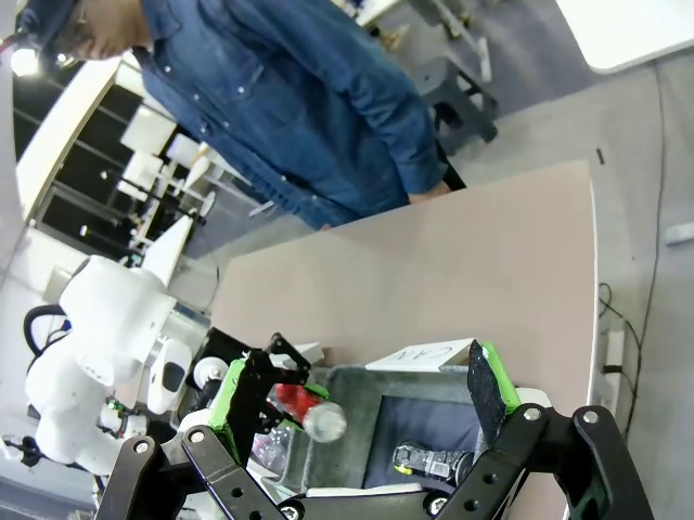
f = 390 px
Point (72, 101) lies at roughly 174.3 in from the camera.
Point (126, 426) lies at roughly 71.0 in from the camera.
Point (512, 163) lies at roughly 68.7 in from the camera.
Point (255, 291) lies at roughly 44.8 in from the camera.
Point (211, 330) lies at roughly 17.0 in from the camera.
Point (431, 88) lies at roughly 66.1 in from the camera.
